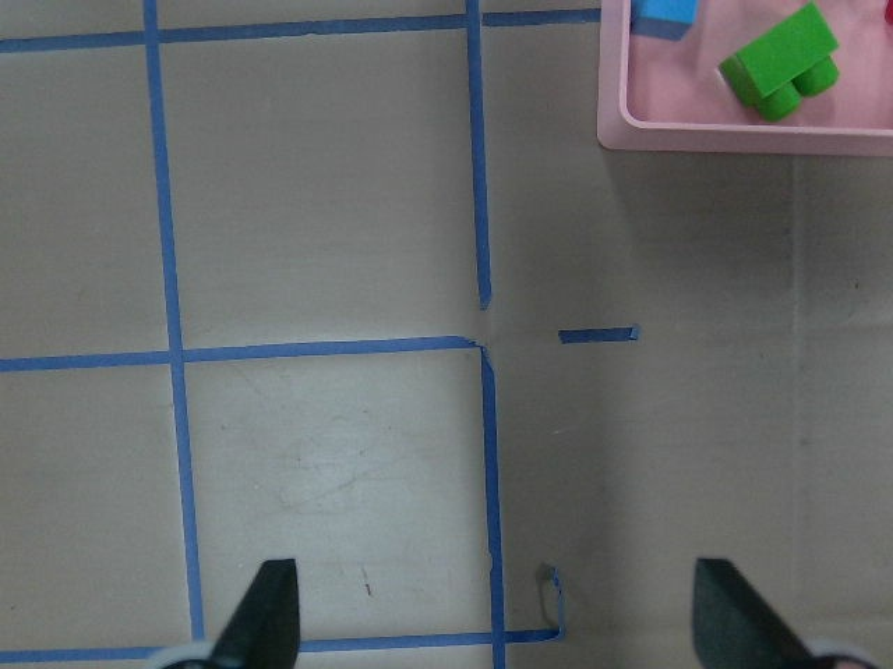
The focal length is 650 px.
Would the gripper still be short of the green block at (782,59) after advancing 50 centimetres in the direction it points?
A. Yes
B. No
B.
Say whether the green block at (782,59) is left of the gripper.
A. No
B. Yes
A.
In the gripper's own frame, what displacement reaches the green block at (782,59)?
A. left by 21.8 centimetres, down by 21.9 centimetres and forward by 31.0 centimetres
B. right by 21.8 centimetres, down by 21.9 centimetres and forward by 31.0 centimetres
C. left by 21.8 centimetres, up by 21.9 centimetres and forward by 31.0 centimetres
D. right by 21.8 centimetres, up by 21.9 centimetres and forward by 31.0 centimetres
D.
